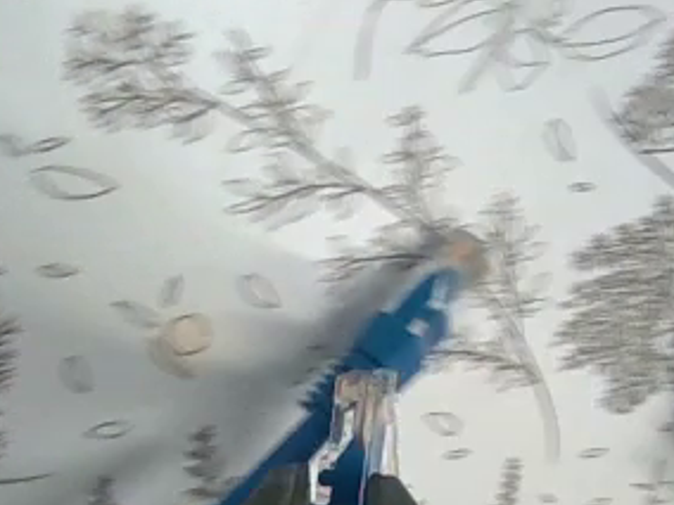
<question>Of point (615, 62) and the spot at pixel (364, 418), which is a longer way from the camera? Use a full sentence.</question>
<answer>Measured from the camera, the farther of point (615, 62) and the spot at pixel (364, 418) is point (615, 62).</answer>
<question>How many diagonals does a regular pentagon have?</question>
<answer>Five diagonals</answer>
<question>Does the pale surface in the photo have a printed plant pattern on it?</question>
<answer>Yes, grey leaves and branches are printed on the pale surface.</answer>
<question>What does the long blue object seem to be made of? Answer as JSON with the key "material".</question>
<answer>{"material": "plastic"}</answer>
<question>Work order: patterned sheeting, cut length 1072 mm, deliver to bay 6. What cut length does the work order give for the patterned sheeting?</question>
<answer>1072 mm</answer>
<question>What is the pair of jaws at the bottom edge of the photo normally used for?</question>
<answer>The jaws are used for gripping and holding objects.</answer>
